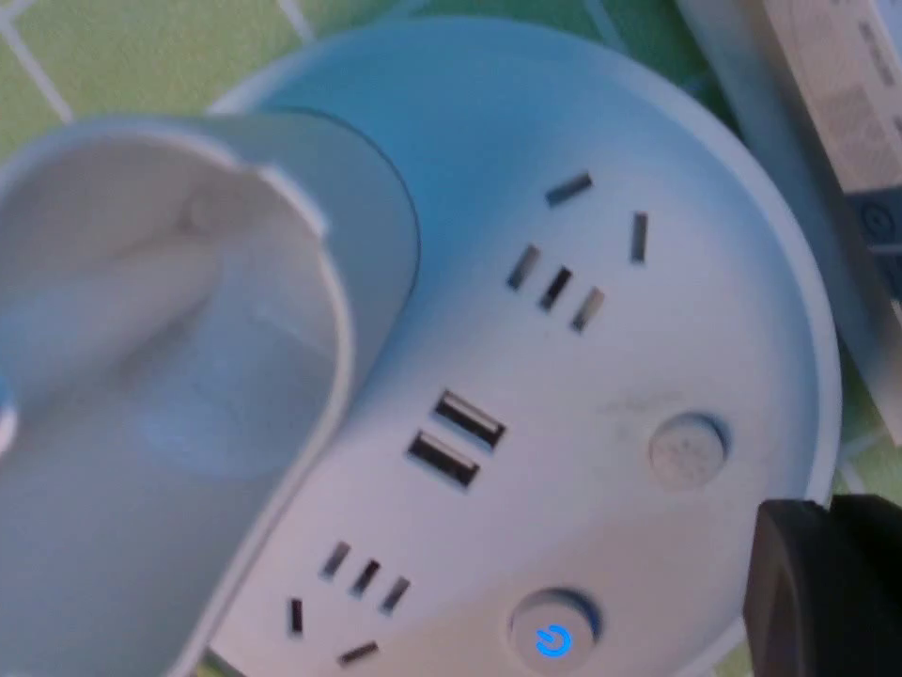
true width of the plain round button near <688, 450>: 1.2 centimeters
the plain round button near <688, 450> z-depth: 14.3 centimeters
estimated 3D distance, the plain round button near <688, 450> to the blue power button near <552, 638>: 4.4 centimeters
